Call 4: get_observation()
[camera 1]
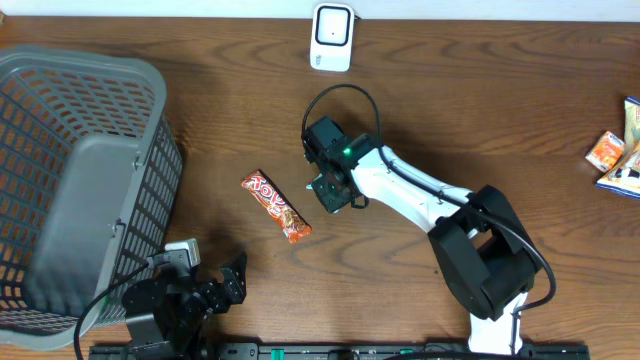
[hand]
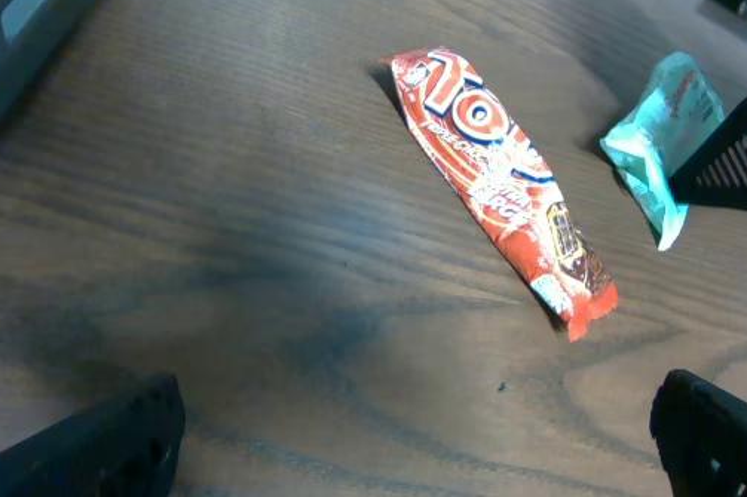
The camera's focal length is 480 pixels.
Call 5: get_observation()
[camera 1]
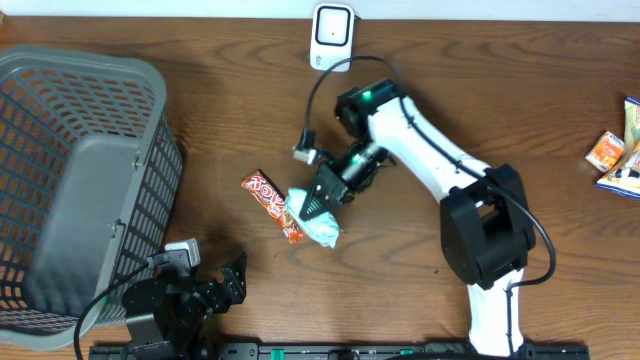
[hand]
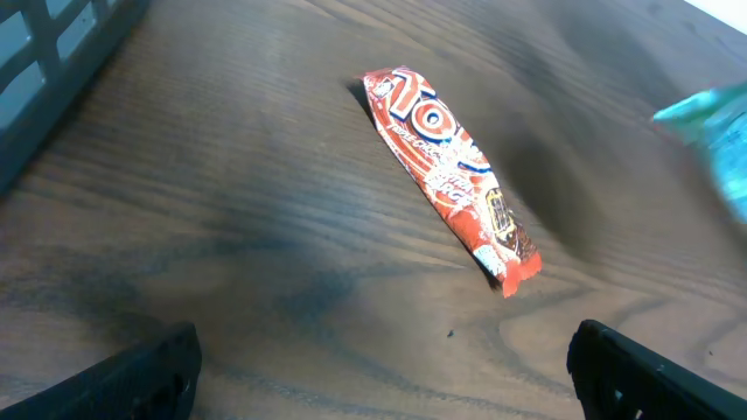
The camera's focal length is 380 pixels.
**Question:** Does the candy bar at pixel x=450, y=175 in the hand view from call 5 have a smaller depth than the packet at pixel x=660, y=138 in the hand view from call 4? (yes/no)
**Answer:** yes

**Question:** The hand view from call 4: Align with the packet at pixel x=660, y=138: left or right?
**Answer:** right

